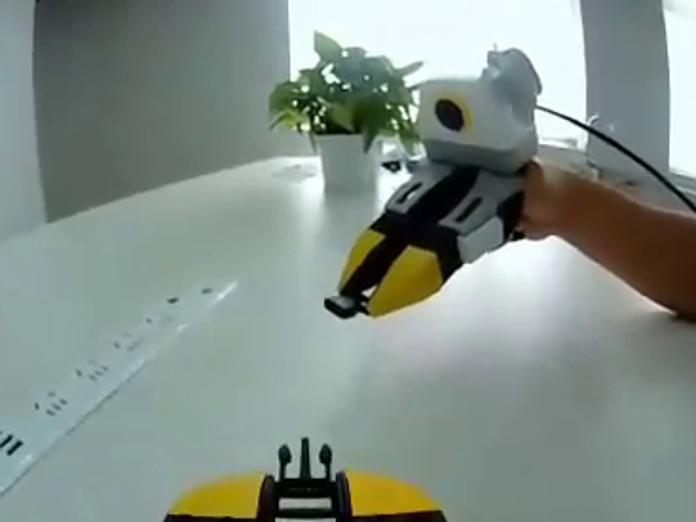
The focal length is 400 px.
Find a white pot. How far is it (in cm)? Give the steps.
Location: (348, 169)
Edges: (323, 164), (378, 164)
Size in pixels = 378 - 323 = 55 px
True size: about 12.3 cm
Depth = focal length * true size / size in pixels = 400 * 12.3 / 55 = 89.5 cm
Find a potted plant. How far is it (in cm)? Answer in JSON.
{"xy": [353, 99], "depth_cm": 73.9}
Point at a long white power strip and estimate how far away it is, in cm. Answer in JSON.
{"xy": [16, 441], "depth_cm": 18.8}
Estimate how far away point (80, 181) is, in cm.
282.5
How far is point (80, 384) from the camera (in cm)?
24.6
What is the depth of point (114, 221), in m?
0.725
